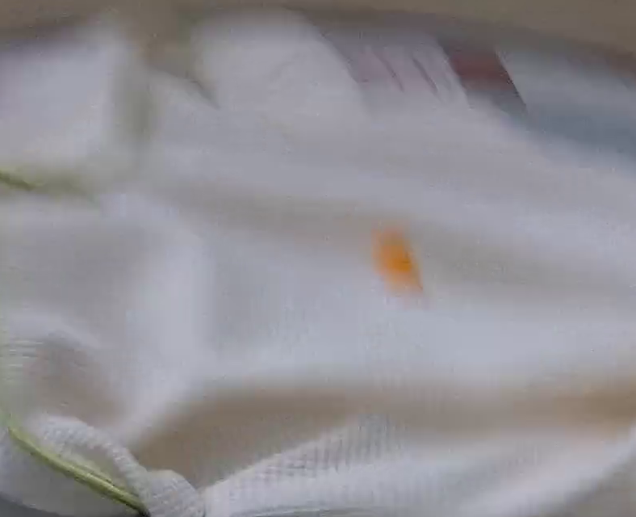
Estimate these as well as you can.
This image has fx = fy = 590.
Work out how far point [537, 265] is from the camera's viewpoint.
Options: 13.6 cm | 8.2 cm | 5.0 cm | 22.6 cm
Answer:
22.6 cm
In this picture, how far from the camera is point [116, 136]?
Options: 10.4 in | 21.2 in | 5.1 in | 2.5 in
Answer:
10.4 in
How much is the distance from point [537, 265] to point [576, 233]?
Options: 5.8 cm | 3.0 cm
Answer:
3.0 cm
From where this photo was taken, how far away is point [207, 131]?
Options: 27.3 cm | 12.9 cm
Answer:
27.3 cm
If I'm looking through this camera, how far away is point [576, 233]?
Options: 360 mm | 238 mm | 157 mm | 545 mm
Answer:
238 mm
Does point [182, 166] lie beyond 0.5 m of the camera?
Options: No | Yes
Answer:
No
